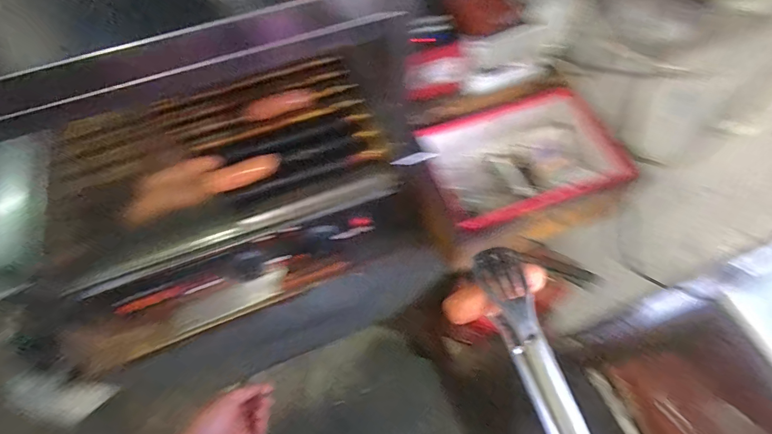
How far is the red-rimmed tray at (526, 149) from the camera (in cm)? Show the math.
Opposite edges: (435, 185), (605, 128)
Physical span ≈ 31.9 cm
Span in pixels = √((605 − 435)² + (185 − 128)²) = 179 px
Focal length ≈ 400 px
Distance from the camera = focal length × physical span / span in pixels = 400 × 31.9 / 179 = 71.3 cm
